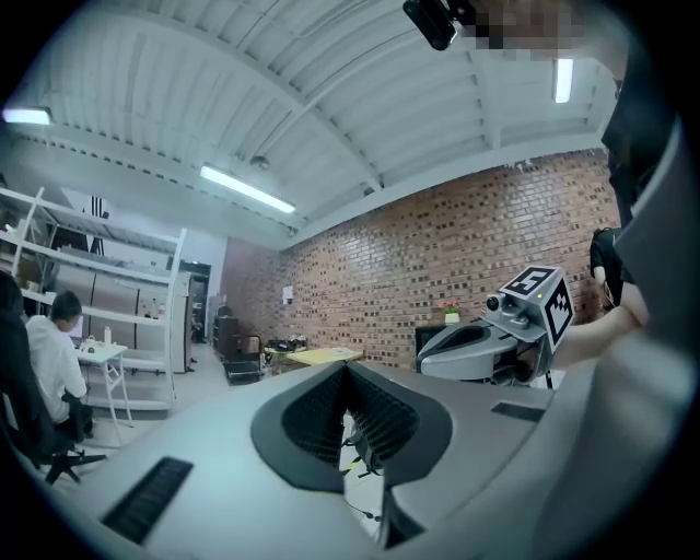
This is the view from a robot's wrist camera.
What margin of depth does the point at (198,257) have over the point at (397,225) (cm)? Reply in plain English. 348 cm.
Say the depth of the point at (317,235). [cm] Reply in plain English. 261 cm.
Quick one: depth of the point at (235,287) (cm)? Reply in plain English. It's 474 cm away.
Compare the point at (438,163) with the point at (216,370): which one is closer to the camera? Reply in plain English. The closer one is the point at (438,163).
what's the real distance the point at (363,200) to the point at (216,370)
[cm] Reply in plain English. About 403 cm.
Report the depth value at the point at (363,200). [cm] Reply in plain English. 215 cm, roughly.
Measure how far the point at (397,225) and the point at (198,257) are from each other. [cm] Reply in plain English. Approximately 722 cm.
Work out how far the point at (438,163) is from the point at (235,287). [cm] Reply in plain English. Close to 587 cm.
